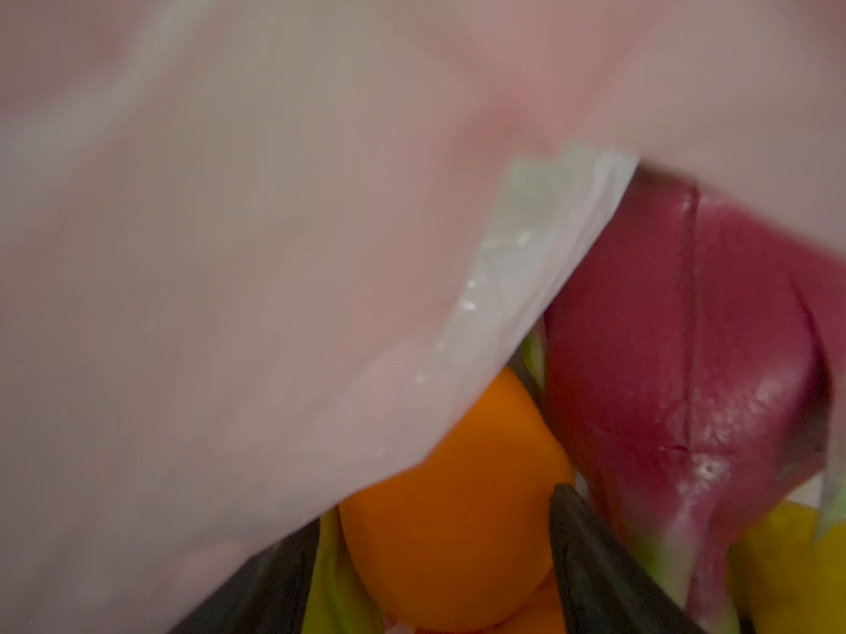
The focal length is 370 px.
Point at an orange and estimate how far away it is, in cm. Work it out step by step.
Pixel: (445, 531)
Edge pixels: (376, 600), (561, 448)
Size in the image = sqrt((561 - 376)^2 + (600 - 448)^2) = 239 px
True size ≈ 6.3 cm
Depth = focal length * true size / size in the image = 370 * 6.3 / 239 = 9.8 cm
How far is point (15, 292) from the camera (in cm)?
13.6
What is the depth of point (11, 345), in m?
0.135
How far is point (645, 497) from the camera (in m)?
0.092
